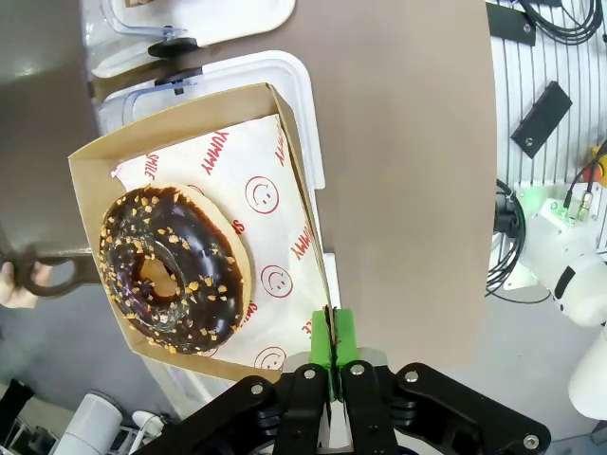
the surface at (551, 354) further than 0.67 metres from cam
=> yes
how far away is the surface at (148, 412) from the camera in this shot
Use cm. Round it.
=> 237 centimetres
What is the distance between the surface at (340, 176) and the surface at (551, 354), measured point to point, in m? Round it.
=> 2.09 metres
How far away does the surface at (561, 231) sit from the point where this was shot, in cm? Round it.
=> 50 centimetres
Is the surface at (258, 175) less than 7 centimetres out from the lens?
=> no
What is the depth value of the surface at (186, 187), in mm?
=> 145 millimetres
